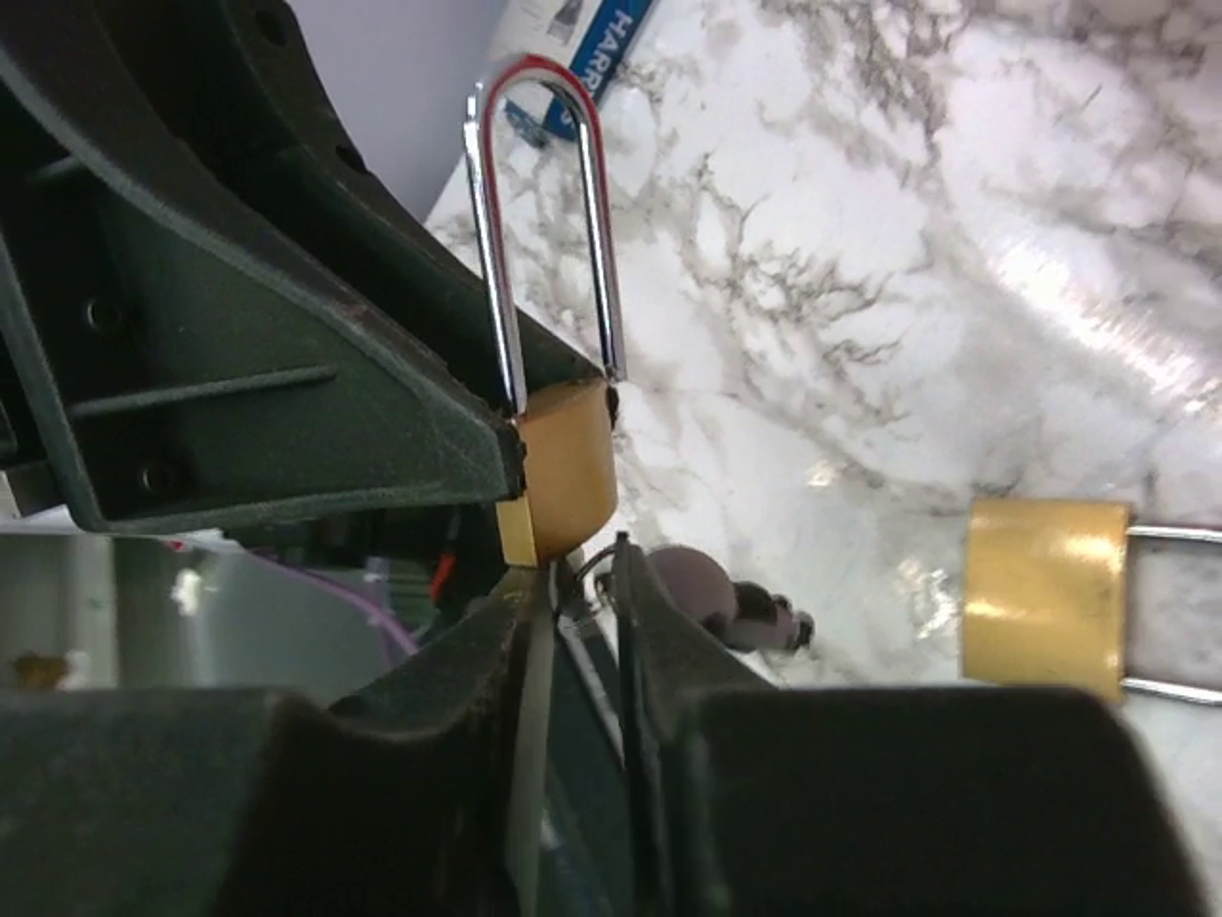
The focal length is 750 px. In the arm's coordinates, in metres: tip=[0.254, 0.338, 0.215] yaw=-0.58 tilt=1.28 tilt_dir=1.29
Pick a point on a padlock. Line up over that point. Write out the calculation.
Padlock: at (566, 505)
Where the gripper would land: (961, 614)
Offset right in the image ≈ 0.011 m (as if seen from straight overhead; perspective puts the point's pixel left of the landing spot)
Offset up in the image ≈ 0.006 m
Image right, in the arm's axes = (cos(yaw), sin(yaw)) = (cos(-0.58), sin(-0.58)) = (0.836, -0.548)
Image up, in the arm's axes = (-sin(yaw), cos(yaw)) = (0.548, 0.836)
Move = offset right × image right + offset up × image up = 0.011 × (0.836, -0.548) + 0.006 × (0.548, 0.836) = (0.012, -0.001) m
Target = tip + move = (0.254, 0.338) + (0.012, -0.001) = (0.266, 0.337) m
Length of the move = √(0.012² + (-0.001)²) = 0.012 m
Lined up before moving (within 0.02 m)? 0.012 < 0.02, so yes
